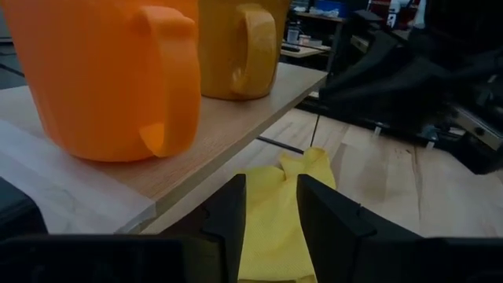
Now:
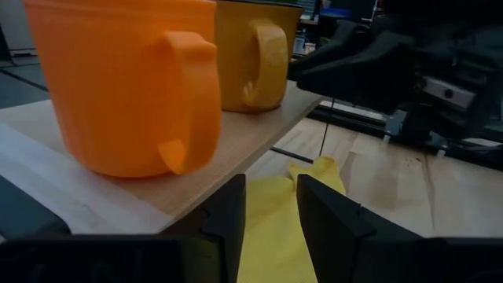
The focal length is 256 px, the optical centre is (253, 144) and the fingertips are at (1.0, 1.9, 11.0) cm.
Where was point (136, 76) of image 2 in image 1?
[114, 56]
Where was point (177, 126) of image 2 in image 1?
[158, 109]
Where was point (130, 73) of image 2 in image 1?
[107, 52]
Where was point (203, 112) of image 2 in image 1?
[182, 91]
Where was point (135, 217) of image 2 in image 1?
[117, 201]
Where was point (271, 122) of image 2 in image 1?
[259, 110]
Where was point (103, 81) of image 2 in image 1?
[79, 60]
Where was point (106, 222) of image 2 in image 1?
[86, 207]
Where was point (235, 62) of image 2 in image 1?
[223, 48]
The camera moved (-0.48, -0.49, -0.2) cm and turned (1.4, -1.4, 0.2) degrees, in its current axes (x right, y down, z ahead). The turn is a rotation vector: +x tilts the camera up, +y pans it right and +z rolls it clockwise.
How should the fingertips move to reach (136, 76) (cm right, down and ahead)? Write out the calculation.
Match in image 1: (114, 56)
Lens distortion: small
Corrected for the turn = (114, 56) rotated by (-1.4, 1.4, -0.2) degrees = (123, 64)
Parallax in x = 123 - 136 = -13 px
Pixels from centre = 123 - 253 = -130 px
Depth = (focal length × move right - pixels from centre × move ahead) / parallax = (256 × (-0.48) - (-130) × (-0.2)) / (-13) = (-122.88 - 26) / (-13) = -148.88 / (-13) = 11.5 cm
Right of the camera = (x - centre x) × depth / focal length = (136 - 253) × 11.5 / 256 = -5.3 cm
Down from the camera = (y - centre y) × depth / focal length = (76 - 144) × 11.5 / 256 = -3.1 cm
From the fingertips = (right, down, depth) - fingertips = (-5.3, -3.1, 11.5) - (1.0, 1.9, 11.0) = (-6.3, -5.0, 0.5) cm
Between the fingers? no
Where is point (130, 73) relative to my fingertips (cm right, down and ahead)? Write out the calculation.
Match in image 1: (107, 52)
Lens distortion: small
Corrected for the turn = (107, 52) rotated by (-1.4, 1.4, -0.2) degrees = (116, 61)
Parallax in x = 116 - 130 = -14 px
Pixels from centre = 116 - 253 = -137 px
Depth = (focal length × move right - pixels from centre × move ahead) / parallax = (256 × (-0.48) - (-137) × (-0.2)) / (-14) = (-122.88 - 27.4) / (-14) = -150.28 / (-14) = 10.7 cm
Right of the camera = (x - centre x) × depth / focal length = (130 - 253) × 10.7 / 256 = -5.1 cm
Down from the camera = (y - centre y) × depth / focal length = (73 - 144) × 10.7 / 256 = -3.0 cm
From the fingertips = (right, down, depth) - fingertips = (-5.1, -3.0, 10.7) - (1.0, 1.9, 11.0) = (-6.1, -4.9, -0.3) cm
Between the fingers? no
